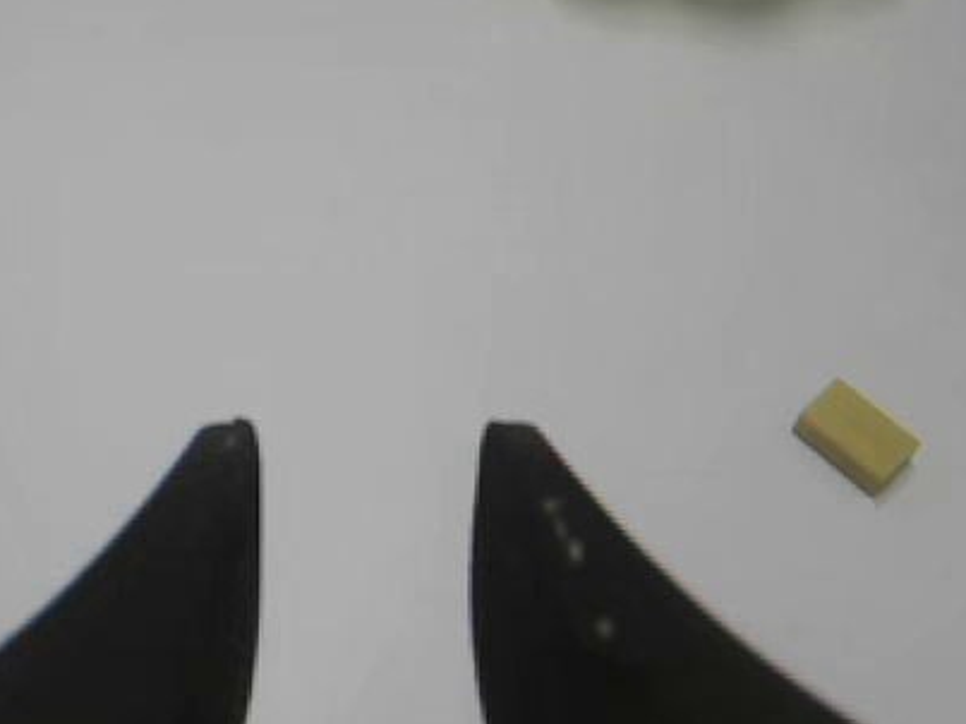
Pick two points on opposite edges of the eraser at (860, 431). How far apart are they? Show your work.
Real size ≈ 2.4 cm
Edge pixels: (833, 464), (879, 409)
Apparent size = √((879 − 833)² + (464 − 409)²) = 72 px
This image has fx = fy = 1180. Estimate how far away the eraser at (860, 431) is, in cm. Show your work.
Depth = focal length × real size ÷ apparent size = 1180 × 2.4 ÷ 72 = 39.3 cm
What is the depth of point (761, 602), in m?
0.355
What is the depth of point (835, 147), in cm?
47.5
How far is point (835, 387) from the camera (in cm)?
39.1
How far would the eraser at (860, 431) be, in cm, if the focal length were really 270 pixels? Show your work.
Depth = focal length × real size ÷ apparent size = 270 × 2.4 ÷ 72 = 9.0 cm
